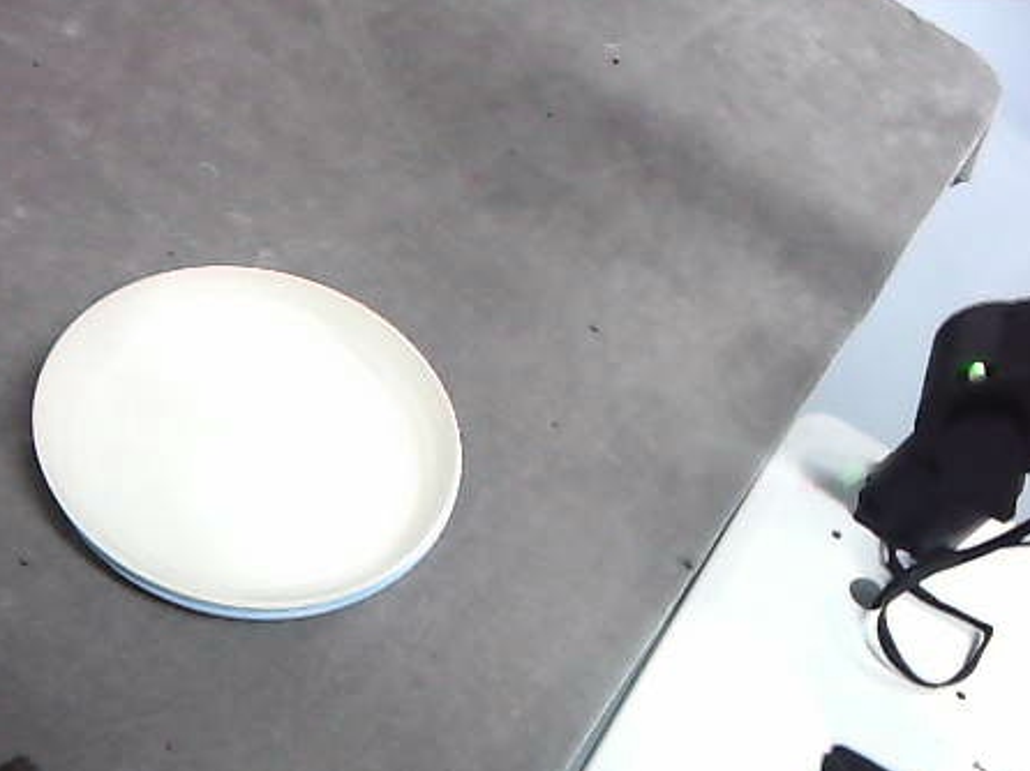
Question: is the white plate thinner than 500 mm across
Yes or no?
Answer: Yes

